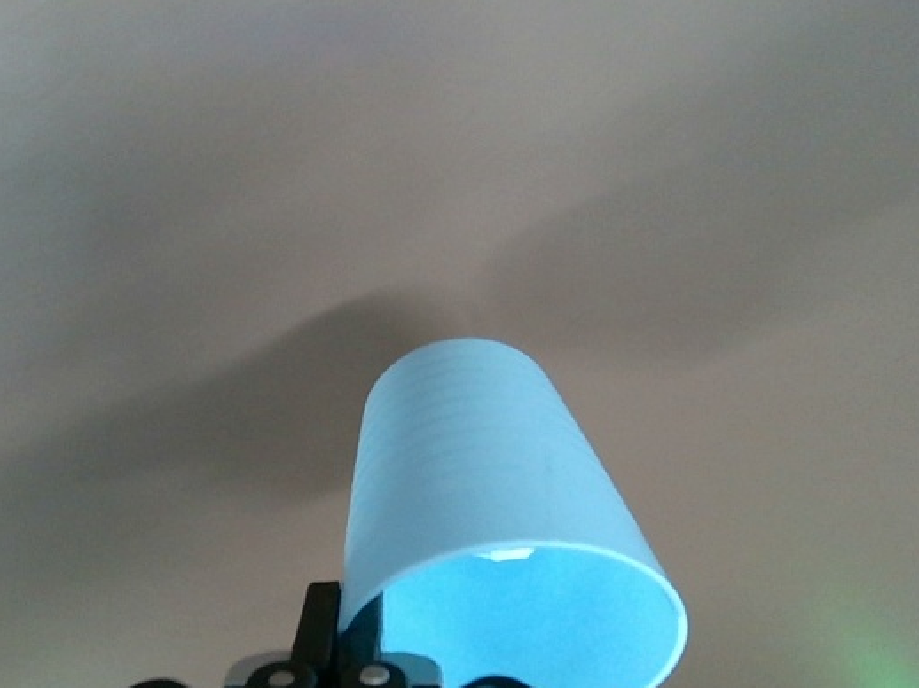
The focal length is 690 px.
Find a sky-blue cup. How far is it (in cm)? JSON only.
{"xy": [495, 536], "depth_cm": 13.2}
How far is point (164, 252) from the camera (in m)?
0.245
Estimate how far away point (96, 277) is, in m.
0.249
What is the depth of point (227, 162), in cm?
22.8
